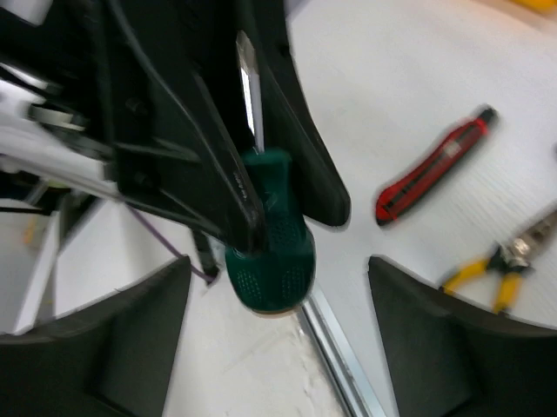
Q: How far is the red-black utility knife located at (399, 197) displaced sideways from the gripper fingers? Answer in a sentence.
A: Centering the tool tip on the red-black utility knife calls for a sideways translation of 12.6 centimeters right.
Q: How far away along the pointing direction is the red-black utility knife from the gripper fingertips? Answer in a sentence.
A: Along the tool axis, the red-black utility knife sits beyond the tool tip by 16.8 centimeters.
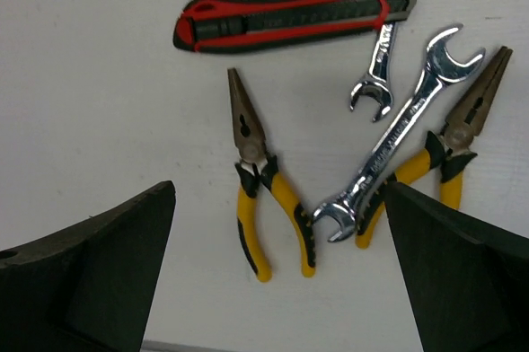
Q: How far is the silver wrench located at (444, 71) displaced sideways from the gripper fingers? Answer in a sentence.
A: Centering the tool tip on the silver wrench located at (444, 71) calls for a sideways translation of 10.5 centimeters right.
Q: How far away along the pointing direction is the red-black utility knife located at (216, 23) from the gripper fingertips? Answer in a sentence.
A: Along the tool axis, the red-black utility knife sits beyond the tool tip by 12.9 centimeters.
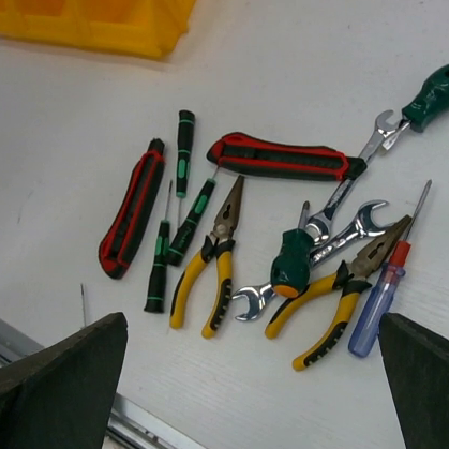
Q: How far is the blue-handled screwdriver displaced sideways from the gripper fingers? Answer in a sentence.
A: Centering the tool tip on the blue-handled screwdriver calls for a sideways translation of 10.5 centimeters right.
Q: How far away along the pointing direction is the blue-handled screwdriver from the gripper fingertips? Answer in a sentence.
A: Along the tool axis, the blue-handled screwdriver sits beyond the tool tip by 12.1 centimeters.
